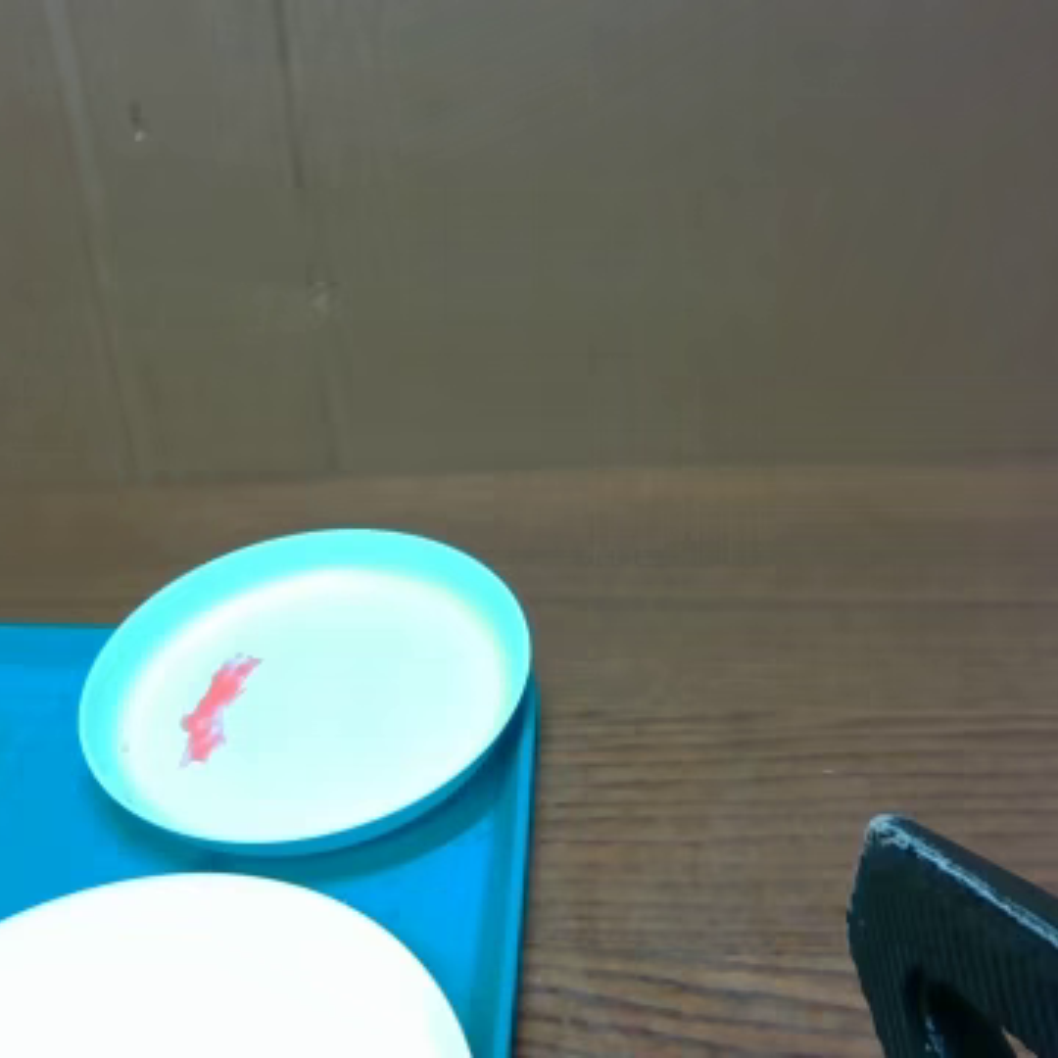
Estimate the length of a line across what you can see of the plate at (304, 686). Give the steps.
Real size ≈ 18.2 cm
Edge pixels: (87, 752), (526, 632)
Size in the image = √((526 − 87)² + (752 − 632)²) = 455 px
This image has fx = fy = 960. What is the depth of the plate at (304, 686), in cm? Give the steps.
Depth = focal length × real size ÷ size in the image = 960 × 18.2 ÷ 455 = 38.4 cm
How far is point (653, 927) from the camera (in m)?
0.298
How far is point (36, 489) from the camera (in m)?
0.686
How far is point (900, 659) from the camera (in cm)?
40.6
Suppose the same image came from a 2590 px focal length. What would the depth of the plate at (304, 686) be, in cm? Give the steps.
Depth = focal length × real size ÷ size in the image = 2590 × 18.2 ÷ 455 = 103.6 cm
